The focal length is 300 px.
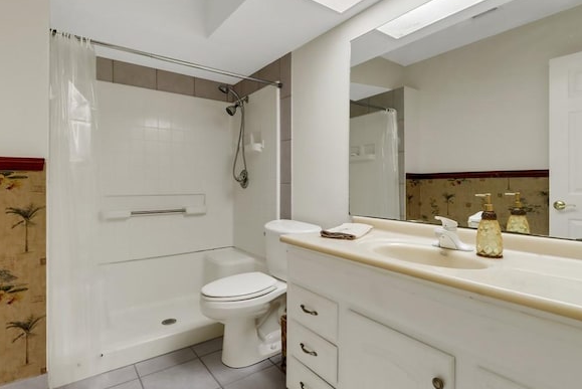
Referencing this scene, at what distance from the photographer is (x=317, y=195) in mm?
1883

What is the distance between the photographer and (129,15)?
1679mm

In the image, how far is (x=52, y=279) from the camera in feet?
4.64

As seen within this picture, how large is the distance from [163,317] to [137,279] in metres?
0.38

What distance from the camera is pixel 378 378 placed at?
0.95 meters

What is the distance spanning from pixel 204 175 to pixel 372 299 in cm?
203

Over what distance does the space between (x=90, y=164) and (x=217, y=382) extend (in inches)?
52.5

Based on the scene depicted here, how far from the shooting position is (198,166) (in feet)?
8.53

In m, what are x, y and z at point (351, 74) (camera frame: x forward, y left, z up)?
(1.65, -0.33, 0.66)

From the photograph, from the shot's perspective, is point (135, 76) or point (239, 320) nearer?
point (239, 320)

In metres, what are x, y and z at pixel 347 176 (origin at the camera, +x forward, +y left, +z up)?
(1.69, -0.32, 0.10)

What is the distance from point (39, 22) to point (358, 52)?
59.9 inches

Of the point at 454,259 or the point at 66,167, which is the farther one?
the point at 66,167

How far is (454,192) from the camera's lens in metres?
1.28

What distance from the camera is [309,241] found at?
1231 millimetres

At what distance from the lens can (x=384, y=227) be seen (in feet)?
5.01

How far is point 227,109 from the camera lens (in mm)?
2644

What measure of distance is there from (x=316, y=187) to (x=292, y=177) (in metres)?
0.26

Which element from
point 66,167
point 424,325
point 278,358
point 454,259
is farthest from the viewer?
point 278,358

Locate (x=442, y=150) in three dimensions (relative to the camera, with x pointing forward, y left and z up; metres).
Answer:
(1.34, -0.68, 0.20)

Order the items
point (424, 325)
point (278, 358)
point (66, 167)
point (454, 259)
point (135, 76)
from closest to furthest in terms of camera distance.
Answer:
point (424, 325) → point (454, 259) → point (66, 167) → point (278, 358) → point (135, 76)

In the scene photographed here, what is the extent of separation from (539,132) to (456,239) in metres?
0.47
